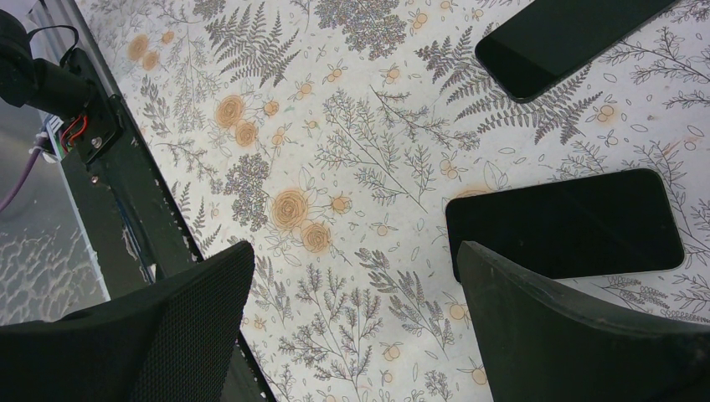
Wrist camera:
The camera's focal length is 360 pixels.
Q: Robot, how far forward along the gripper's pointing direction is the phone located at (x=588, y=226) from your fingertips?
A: 2.7 in more.
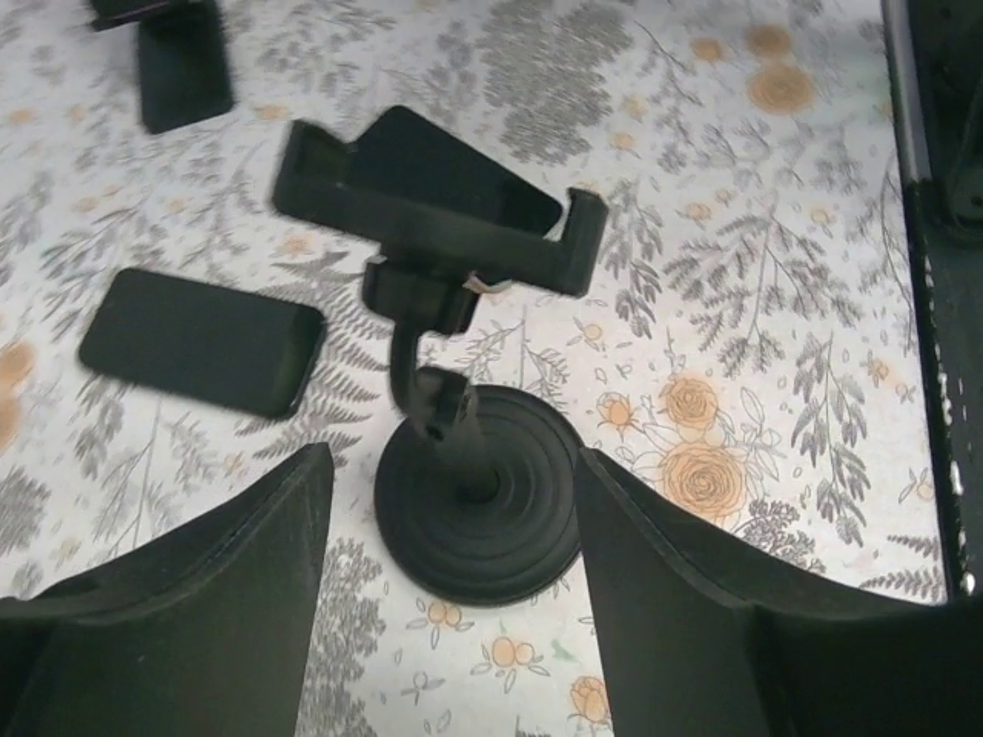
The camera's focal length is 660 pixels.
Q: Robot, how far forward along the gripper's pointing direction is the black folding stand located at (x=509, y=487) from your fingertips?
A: 3.4 in more.
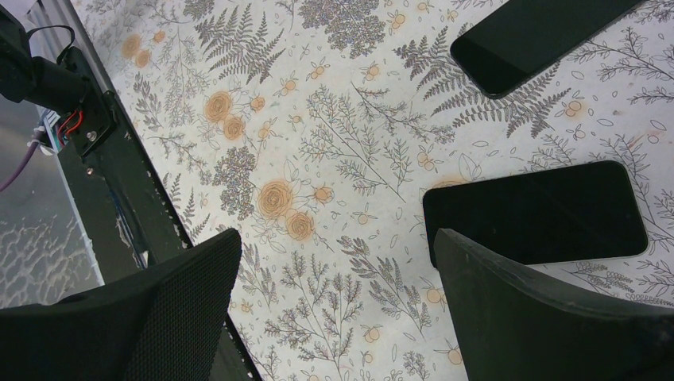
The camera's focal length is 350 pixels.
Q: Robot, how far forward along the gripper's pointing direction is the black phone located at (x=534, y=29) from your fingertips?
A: 8.3 in more.
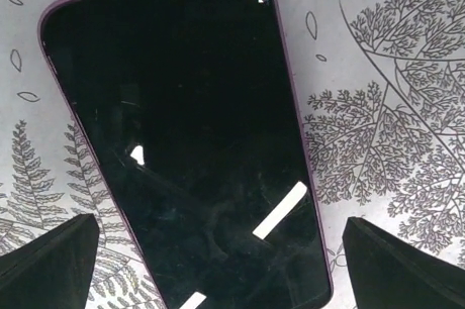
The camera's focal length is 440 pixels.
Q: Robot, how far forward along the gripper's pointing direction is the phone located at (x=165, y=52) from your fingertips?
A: 1.2 in more.
